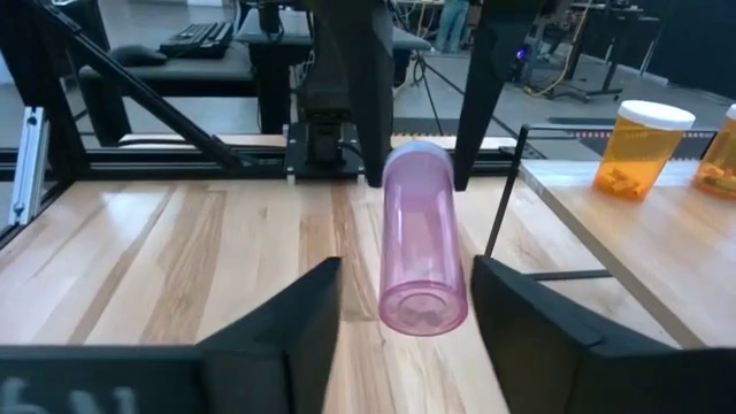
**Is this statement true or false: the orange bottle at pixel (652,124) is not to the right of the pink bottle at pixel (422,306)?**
false

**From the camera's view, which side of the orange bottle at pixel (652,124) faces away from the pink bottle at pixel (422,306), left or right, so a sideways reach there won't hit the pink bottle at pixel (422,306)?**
right

